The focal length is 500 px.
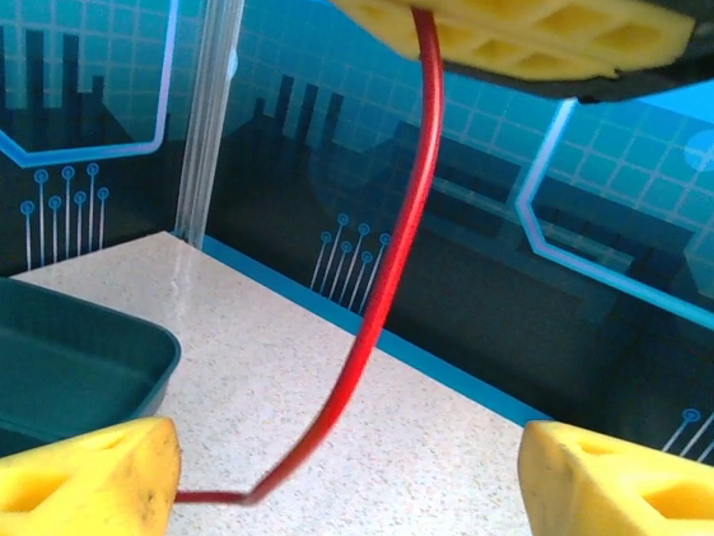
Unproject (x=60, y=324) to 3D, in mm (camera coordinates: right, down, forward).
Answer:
(-316, 60, 514)

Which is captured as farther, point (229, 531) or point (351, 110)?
point (351, 110)

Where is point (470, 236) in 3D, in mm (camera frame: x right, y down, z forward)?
(153, -43, 676)

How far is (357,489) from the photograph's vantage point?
48.3 centimetres

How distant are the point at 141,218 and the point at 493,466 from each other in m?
0.62

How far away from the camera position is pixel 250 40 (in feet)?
2.40

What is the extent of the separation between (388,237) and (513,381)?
0.27 meters

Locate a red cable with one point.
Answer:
[400,253]

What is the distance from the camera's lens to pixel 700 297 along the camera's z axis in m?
0.58

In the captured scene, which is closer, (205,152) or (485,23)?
(485,23)

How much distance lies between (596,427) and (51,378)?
665 millimetres

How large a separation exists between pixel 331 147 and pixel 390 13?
2.181 ft

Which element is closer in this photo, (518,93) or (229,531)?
(229,531)

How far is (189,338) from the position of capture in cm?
60.8

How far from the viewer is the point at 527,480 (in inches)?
3.61

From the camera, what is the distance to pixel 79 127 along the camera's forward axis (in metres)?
0.62

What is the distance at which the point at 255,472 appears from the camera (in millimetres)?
466

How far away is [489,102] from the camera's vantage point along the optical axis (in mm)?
616
